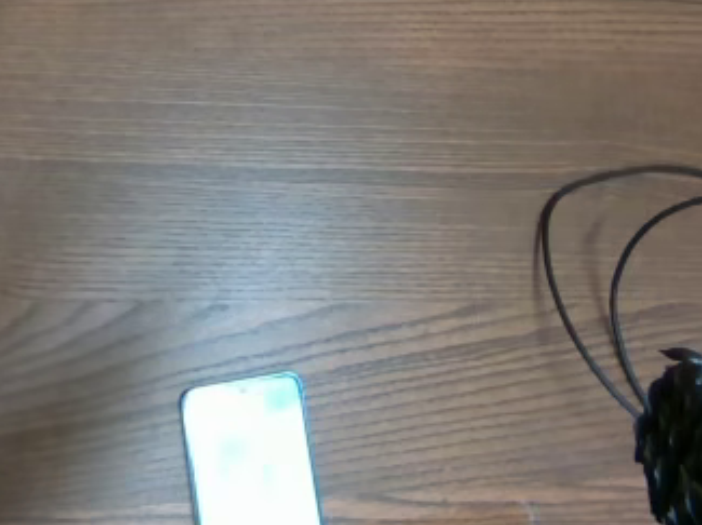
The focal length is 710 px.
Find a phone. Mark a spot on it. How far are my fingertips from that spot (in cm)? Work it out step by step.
Where the fingertips would meet: pixel (258, 411), depth ≈ 9.5 cm
Phone: pixel (255, 500), depth ≈ 42.2 cm
Ahead = object depth − fingertip depth = 42.2 − 9.5 = 32.7 cm
Right of the fingertips ≈ -0.5 cm
Down from the fingertips ≈ 16.9 cm
Total distance = √(ahead² + right² + down²) = √(32.7² + (-0.5)² + 16.9²) = 36.8 cm
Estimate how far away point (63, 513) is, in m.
0.40
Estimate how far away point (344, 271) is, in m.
0.48
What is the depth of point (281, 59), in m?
0.51
